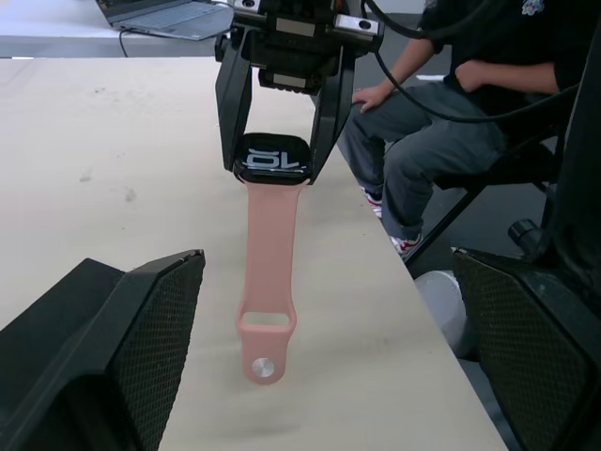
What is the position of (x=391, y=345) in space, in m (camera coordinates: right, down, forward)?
(0.053, 0.071, 0.216)

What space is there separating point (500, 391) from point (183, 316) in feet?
0.237

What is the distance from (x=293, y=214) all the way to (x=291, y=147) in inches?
1.34

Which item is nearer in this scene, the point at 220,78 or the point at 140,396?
the point at 140,396

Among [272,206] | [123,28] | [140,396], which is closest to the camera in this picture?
[140,396]

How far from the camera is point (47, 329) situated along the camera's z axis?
8.55 inches

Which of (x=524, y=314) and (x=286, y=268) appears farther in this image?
(x=286, y=268)

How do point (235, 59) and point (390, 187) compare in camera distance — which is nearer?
point (235, 59)

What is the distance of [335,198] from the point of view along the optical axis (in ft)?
1.064

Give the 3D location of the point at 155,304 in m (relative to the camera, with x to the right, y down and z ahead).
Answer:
(-0.027, 0.015, 0.069)

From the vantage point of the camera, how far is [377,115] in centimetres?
99.8

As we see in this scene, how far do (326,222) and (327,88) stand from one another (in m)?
0.136

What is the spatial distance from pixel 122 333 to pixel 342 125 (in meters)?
0.142

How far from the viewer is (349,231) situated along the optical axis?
11.54 inches

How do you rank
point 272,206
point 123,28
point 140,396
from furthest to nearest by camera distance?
point 123,28, point 272,206, point 140,396

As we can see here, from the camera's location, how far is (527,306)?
0.233 feet

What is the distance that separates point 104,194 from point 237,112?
191 millimetres

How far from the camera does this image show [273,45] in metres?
0.203

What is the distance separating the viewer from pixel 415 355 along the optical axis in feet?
0.696

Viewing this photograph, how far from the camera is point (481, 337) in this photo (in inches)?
3.46

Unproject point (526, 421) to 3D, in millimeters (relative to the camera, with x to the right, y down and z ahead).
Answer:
(44, 39, 71)

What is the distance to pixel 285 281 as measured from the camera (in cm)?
17.7
